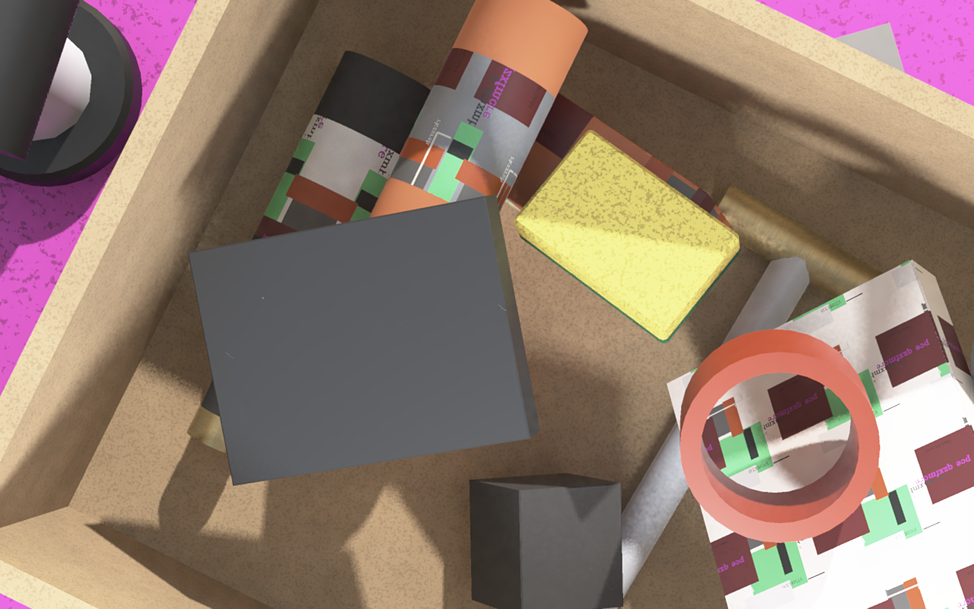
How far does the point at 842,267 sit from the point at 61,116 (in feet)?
1.449

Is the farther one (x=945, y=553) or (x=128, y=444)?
(x=128, y=444)

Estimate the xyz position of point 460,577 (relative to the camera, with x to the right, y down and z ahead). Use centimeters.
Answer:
(-1.5, 15.7, 108.6)

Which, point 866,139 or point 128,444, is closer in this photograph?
point 866,139

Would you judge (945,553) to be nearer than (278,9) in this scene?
Yes

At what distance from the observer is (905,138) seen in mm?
942

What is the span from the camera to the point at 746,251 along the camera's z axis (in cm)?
109.1

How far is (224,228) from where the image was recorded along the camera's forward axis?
1.094 meters

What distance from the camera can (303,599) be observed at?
108.6cm

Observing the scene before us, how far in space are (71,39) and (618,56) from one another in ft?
1.022

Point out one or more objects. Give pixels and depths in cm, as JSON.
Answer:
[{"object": "box", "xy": [365, 342], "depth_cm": 93.0}]

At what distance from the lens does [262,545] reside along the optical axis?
3.567 ft

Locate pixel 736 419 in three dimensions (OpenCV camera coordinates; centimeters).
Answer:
(13.4, 6.2, 101.4)

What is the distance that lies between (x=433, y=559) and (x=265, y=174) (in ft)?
0.795

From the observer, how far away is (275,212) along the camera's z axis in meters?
1.044

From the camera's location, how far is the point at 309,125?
1054 millimetres

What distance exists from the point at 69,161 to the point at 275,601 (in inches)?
10.87

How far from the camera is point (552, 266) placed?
1092 millimetres
